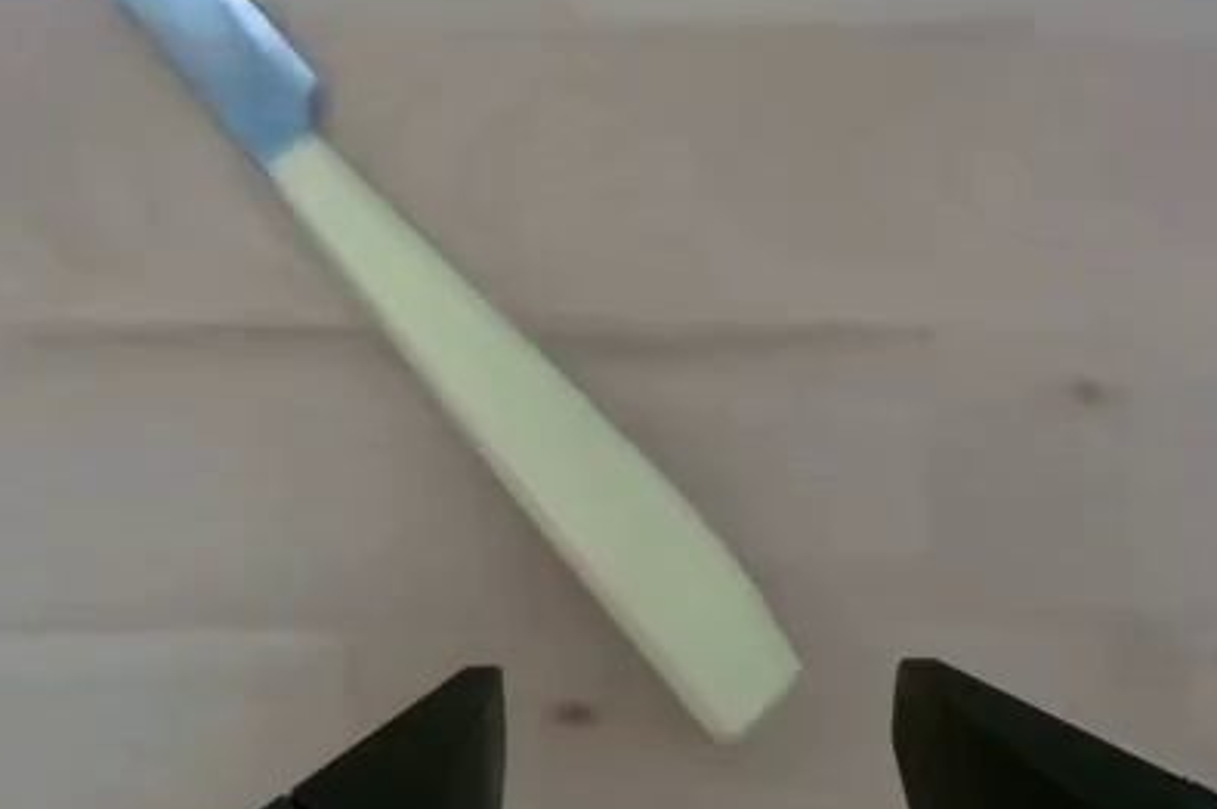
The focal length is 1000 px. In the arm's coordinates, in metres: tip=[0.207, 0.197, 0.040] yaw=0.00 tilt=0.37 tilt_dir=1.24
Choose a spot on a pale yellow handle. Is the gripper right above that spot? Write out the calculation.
Pale yellow handle: pixel (662, 572)
Spot straight below the gripper: (637, 652)
Offset right in the picture ≈ 0.003 m
Offset up in the picture ≈ 0.012 m
Picture right, in the arm's axes = (cos(yaw), sin(yaw)) = (cos(0.00), sin(0.00)) = (1.000, 0.000)
Picture up, in the arm's axes = (-sin(yaw), cos(yaw)) = (0.000, 1.000)
Move = offset right × picture right + offset up × picture up = 0.003 × (1.000, 0.000) + 0.012 × (0.000, 1.000) = (0.003, 0.012) m
New position = tip + move = (0.207, 0.197) + (0.003, 0.012) = (0.210, 0.209) m
Distance to move = √(0.003² + 0.012²) = 0.012 m
Lined up (within 0.02 m)? 0.012 < 0.02, so yes
